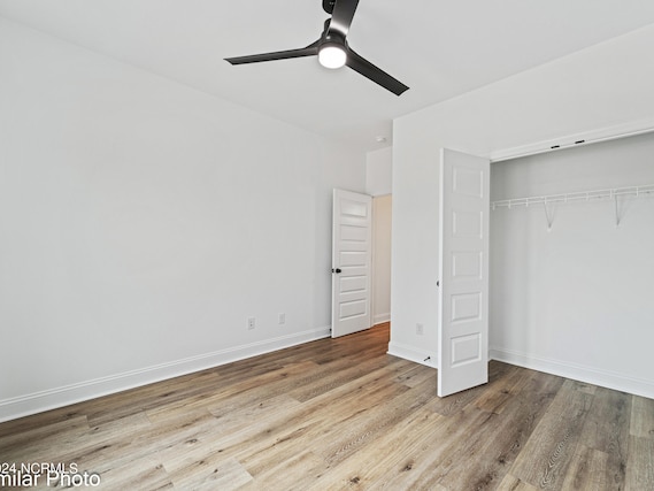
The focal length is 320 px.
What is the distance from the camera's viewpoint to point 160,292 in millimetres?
3155

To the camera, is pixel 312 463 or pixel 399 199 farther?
pixel 399 199

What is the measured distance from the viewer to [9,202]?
2474mm

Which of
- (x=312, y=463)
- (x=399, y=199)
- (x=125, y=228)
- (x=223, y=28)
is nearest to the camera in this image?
(x=312, y=463)

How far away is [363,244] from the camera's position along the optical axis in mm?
4922

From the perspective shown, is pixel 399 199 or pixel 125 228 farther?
pixel 399 199

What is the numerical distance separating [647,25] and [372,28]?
195cm

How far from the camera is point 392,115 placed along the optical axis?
150 inches

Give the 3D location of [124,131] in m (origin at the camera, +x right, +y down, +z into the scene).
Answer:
(-1.79, -1.01, 2.96)

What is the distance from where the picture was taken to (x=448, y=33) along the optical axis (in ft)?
7.80

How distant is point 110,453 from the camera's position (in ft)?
6.76

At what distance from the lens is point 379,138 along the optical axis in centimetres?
451

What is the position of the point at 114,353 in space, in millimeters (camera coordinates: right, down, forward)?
(-1844, 943, 2906)

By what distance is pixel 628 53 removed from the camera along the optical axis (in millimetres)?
2284

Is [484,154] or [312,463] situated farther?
[484,154]

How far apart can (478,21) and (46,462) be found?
3.96m

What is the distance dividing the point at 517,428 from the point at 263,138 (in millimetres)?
3741

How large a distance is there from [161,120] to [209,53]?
0.84 meters

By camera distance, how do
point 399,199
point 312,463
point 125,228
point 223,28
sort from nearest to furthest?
point 312,463, point 223,28, point 125,228, point 399,199

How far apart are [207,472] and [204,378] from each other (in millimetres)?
1423

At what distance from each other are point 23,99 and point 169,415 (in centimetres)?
261

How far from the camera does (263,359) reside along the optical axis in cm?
370

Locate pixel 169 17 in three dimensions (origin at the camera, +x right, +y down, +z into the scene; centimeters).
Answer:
(-111, -161, 234)
